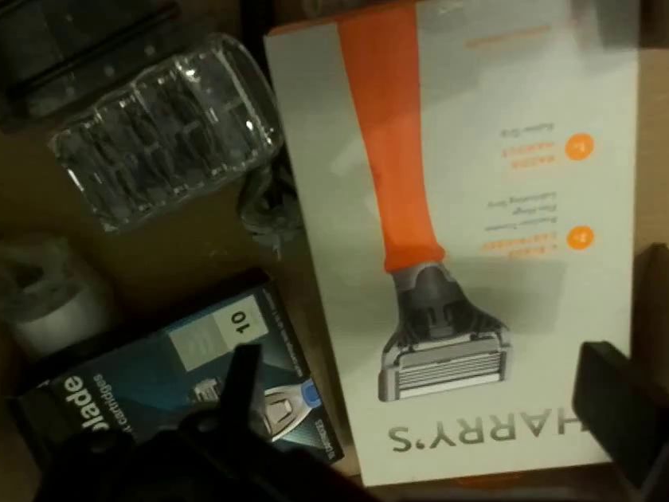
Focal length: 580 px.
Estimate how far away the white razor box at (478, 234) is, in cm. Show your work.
Actual size ≈ 11.2 cm
Endpoints: (311, 251), (634, 220)
Apparent size = √((634 - 311)² + (251 - 220)²) = 324 px
Depth = focal length × actual size / apparent size = 580 × 11.2 / 324 = 20.0 cm
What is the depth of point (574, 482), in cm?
25.3
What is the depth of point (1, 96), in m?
0.214
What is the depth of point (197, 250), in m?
0.250
